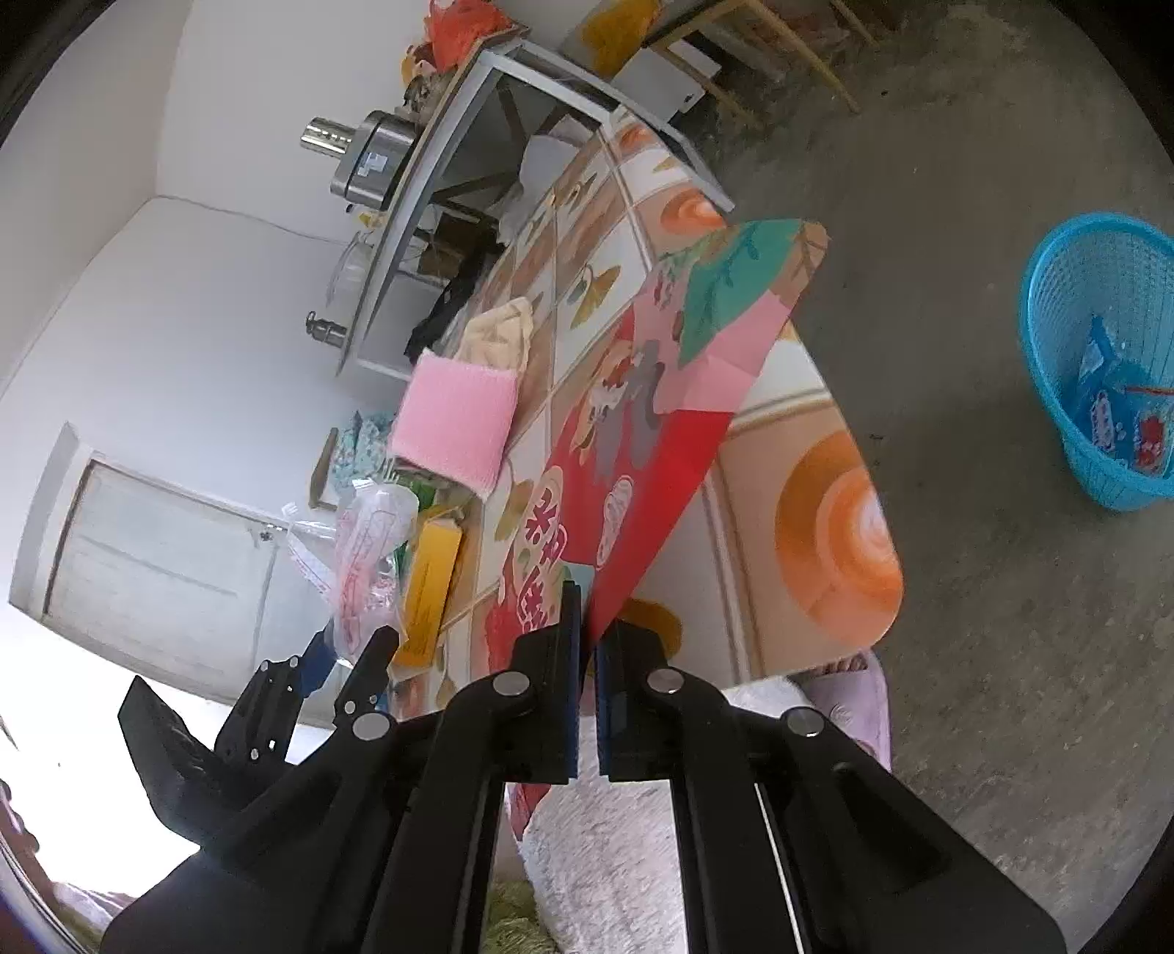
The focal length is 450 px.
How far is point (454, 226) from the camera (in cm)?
187.1
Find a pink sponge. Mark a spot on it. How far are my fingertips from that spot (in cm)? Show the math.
Where the fingertips would meet: at (585, 610), depth ≈ 12.9 cm
Pink sponge: at (454, 419), depth ≈ 31.4 cm
Forward = object depth - fingertip depth = 31.4 - 12.9 = 18.5 cm
Right of the fingertips ≈ -9.3 cm
Down from the fingertips ≈ -8.4 cm
Straight-line distance = sqrt(forward^2 + right^2 + down^2) = sqrt(18.5^2 + (-9.3)^2 + (-8.4)^2) = 22.3 cm
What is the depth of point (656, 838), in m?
0.173
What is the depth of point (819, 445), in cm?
11.8
